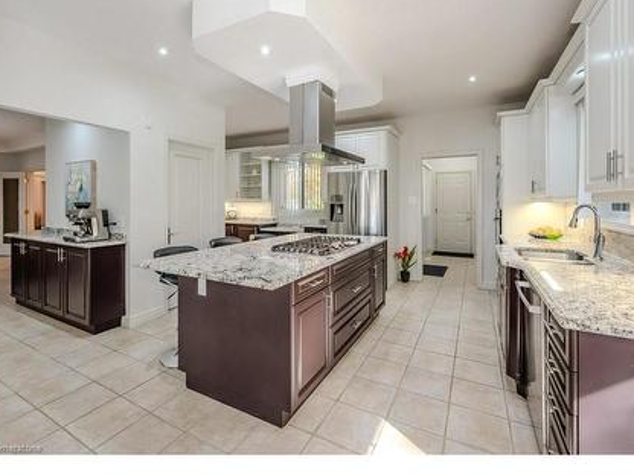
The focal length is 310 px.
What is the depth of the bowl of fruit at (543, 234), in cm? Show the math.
Edges: (528, 233), (563, 234)
Real size ≈ 32.7 cm
Size in the image = sqrt((563 - 528)^2 + (234 - 233)^2) = 35 px
Distance = focal length * real size / size in the image = 310 * 32.7 / 35 = 289.6 cm
